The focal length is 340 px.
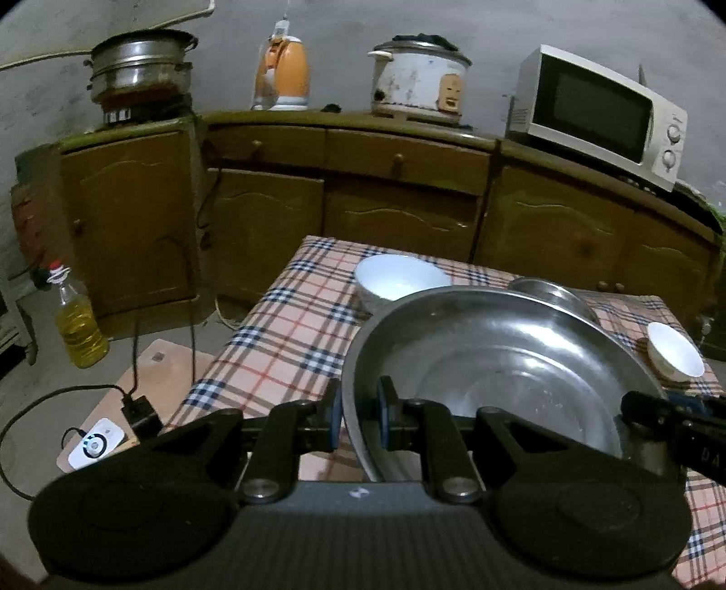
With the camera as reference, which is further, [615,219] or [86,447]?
[615,219]

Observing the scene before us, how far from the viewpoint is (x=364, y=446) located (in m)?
0.119

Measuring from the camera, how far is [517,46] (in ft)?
2.637

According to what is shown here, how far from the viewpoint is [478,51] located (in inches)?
33.69

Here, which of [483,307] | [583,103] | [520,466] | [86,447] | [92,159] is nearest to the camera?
[520,466]

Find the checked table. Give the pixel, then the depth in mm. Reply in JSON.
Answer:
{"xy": [291, 318], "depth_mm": 440}

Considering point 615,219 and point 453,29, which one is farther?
point 453,29

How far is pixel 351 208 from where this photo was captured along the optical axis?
80.1 centimetres

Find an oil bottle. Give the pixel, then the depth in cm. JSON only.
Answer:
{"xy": [80, 322], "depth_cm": 77.5}

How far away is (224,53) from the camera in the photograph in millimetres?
1031

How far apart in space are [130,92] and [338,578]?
106.6 cm

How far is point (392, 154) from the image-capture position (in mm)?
683

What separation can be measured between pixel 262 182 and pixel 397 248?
1.286ft

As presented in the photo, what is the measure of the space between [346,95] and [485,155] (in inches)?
27.56

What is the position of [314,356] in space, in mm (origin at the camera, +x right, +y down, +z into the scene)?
(-55, 54, 393)

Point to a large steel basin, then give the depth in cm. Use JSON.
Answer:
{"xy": [499, 363], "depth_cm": 21.1}

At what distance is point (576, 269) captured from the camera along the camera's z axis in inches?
28.05

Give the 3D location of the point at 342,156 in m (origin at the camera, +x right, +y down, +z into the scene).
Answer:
(-0.043, -0.349, 0.717)

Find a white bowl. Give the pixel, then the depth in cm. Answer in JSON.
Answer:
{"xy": [399, 279], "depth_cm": 48.3}

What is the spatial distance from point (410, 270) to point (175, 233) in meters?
0.763

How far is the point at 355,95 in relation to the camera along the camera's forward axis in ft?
3.450
